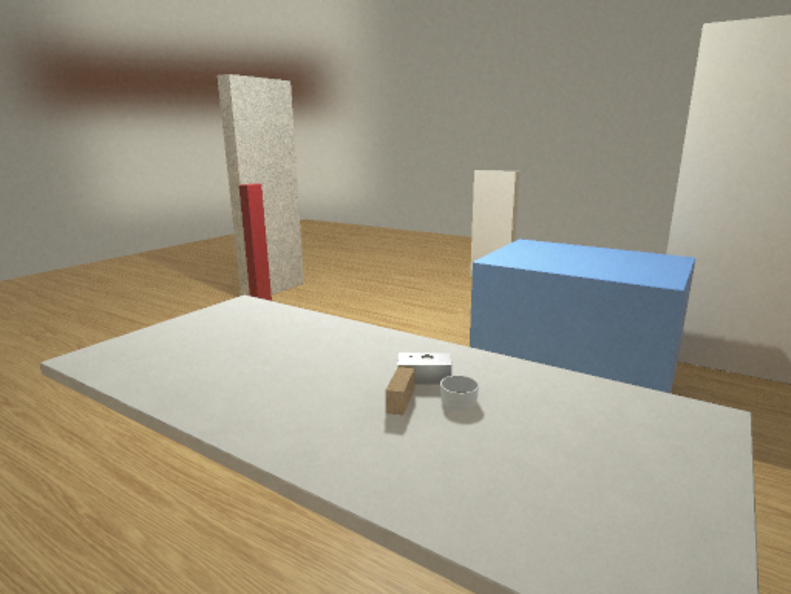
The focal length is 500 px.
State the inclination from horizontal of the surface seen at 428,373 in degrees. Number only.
88
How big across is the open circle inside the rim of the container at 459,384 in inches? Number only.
2.6
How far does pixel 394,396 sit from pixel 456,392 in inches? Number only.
5.6
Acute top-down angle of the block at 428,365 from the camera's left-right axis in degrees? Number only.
3
